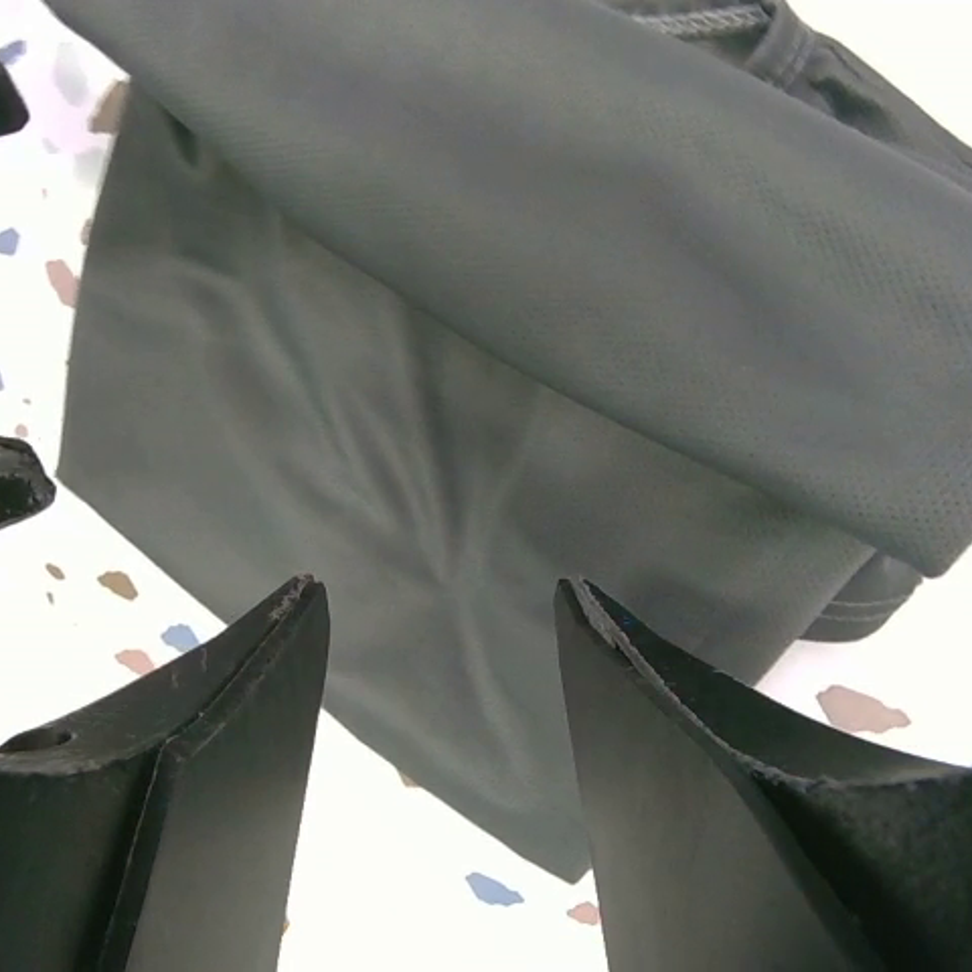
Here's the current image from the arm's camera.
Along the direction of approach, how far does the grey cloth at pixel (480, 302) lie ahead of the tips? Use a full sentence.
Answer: Only counting the approach direction, the grey cloth at pixel (480, 302) is forward of the fingertip plane by 4.9 cm.
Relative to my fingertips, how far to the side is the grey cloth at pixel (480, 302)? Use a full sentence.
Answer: The lateral shift required before the jaws line up with the grey cloth at pixel (480, 302) is 0.8 cm to the right.
